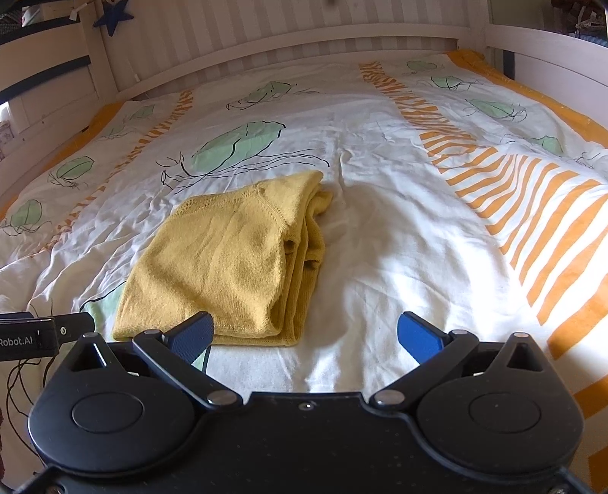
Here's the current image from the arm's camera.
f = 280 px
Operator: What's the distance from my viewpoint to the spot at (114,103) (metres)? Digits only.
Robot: 1.023
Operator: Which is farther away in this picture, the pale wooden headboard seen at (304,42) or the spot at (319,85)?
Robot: pale wooden headboard seen at (304,42)
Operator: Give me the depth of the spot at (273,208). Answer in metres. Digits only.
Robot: 0.288
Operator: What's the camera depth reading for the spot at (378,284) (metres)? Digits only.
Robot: 0.234
